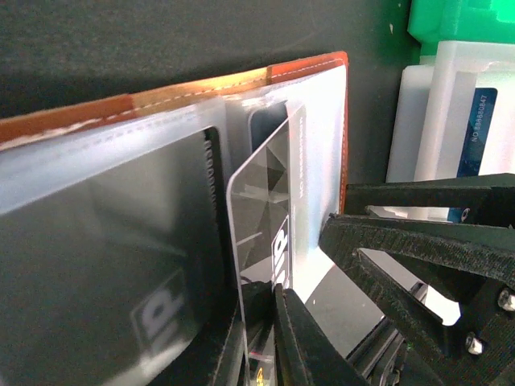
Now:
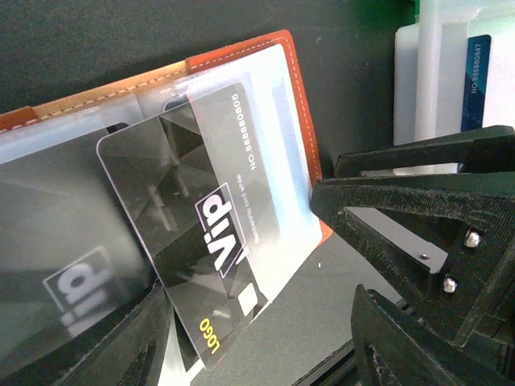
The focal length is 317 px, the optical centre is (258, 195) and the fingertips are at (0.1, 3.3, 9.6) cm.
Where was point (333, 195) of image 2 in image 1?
[349, 234]
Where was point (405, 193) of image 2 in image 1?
[437, 243]
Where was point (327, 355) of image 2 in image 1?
out of view
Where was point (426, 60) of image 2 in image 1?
[437, 103]
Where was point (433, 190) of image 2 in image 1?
[471, 244]
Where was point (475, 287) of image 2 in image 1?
[507, 353]
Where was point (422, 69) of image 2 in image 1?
[432, 111]
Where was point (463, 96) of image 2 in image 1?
[464, 142]
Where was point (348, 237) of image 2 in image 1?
[360, 280]
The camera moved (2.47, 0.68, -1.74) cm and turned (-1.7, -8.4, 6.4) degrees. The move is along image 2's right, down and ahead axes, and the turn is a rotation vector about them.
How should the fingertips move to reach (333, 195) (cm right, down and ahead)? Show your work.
In image 1: (349, 234)
Lens distortion: small
Without the rotation = (349, 234) rotated by (1.7, 8.4, -6.4) degrees = (405, 213)
Shift in x = 405 − 333 = 72 px
Pixels from centre = 405 − 258 = 147 px
Depth = (focal length × move right − pixels from centre × move ahead) / shift = (317 × 2.47 − 147 × (-1.74)) / 72 = (782.99 − (-255.78)) / 72 = 1038.77 / 72 = 14.4 cm
Right of the camera = (x − centre x) × depth / focal length = (333 − 258) × 14.4 / 317 = 3.4 cm
Down from the camera = (y − centre y) × depth / focal length = (195 − 195) × 14.4 / 317 = 0.0 cm
From the fingertips = (right, down, depth) − fingertips = (3.4, 0.0, 14.4) − (0.1, 3.3, 9.6) = (3.3, -3.3, 4.8) cm
If I closed now, would that point be between the fingertips? no
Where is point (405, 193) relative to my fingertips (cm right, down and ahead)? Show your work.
In image 1: (437, 243)
Lens distortion: small
Without the rotation = (437, 243) rotated by (1.7, 8.4, -6.4) degrees = (508, 213)
Shift in x = 508 − 405 = 103 px
Pixels from centre = 508 − 258 = 250 px
Depth = (focal length × move right − pixels from centre × move ahead) / shift = (317 × 2.47 − 250 × (-1.74)) / 103 = (782.99 − (-435)) / 103 = 1217.99 / 103 = 11.8 cm
Right of the camera = (x − centre x) × depth / focal length = (405 − 258) × 11.8 / 317 = 5.5 cm
Down from the camera = (y − centre y) × depth / focal length = (193 − 195) × 11.8 / 317 = -0.1 cm
From the fingertips = (right, down, depth) − fingertips = (5.5, -0.1, 11.8) − (0.1, 3.3, 9.6) = (5.4, -3.4, 2.2) cm
If I closed now, would that point be between the fingertips? no
